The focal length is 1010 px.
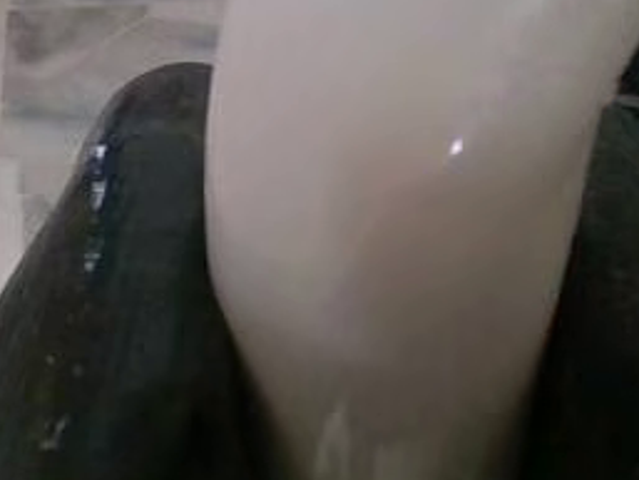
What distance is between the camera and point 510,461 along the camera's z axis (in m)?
0.073

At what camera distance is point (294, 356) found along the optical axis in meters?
0.066

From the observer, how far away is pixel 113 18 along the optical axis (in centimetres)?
126.7

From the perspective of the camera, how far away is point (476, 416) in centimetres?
6.8

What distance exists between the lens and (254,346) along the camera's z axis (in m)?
0.067

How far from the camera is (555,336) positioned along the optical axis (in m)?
0.068

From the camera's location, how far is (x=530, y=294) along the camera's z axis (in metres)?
0.065

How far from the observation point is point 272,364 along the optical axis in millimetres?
67
